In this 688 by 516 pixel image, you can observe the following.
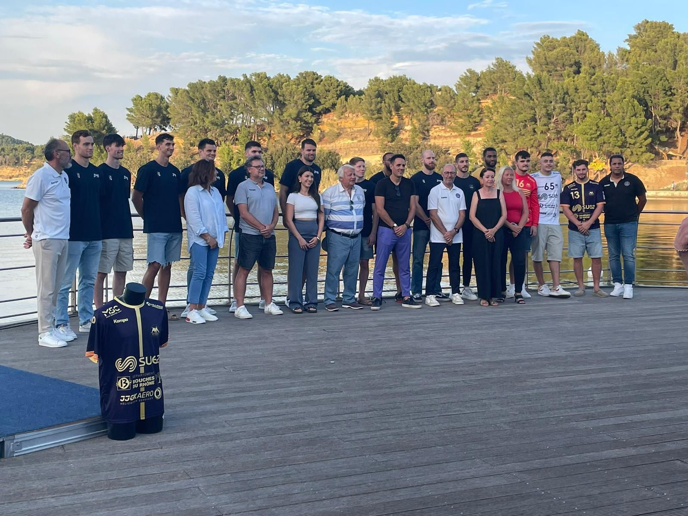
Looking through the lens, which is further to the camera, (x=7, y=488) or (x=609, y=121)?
(x=609, y=121)

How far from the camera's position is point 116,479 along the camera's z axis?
9.49ft

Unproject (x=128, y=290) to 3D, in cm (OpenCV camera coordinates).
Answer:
(-105, 16, 348)

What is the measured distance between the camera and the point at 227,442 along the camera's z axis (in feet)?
11.0

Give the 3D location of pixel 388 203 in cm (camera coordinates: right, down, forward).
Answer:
(45, -55, 720)

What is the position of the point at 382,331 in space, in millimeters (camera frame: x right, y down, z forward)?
(328, 626, 6078)

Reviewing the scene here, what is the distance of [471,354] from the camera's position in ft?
17.1

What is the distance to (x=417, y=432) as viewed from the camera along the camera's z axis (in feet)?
11.5

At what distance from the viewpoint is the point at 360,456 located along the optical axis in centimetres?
318

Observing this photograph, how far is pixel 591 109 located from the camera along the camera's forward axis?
63938mm

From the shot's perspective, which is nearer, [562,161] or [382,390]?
[382,390]

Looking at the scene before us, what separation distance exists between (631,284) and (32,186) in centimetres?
626

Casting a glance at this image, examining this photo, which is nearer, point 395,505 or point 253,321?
point 395,505

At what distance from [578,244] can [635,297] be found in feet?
2.93

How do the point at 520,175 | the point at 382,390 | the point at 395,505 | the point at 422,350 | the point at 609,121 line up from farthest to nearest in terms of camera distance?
the point at 609,121 > the point at 520,175 > the point at 422,350 > the point at 382,390 > the point at 395,505

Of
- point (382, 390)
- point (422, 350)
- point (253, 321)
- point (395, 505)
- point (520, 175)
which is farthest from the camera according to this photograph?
point (520, 175)

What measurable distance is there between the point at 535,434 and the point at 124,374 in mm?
2013

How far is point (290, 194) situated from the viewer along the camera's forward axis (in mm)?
6891

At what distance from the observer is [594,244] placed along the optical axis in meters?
8.08

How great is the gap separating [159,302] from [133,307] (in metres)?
0.17

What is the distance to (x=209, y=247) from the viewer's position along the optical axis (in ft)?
21.0

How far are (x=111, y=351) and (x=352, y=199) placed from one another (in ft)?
13.0

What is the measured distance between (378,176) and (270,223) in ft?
7.12
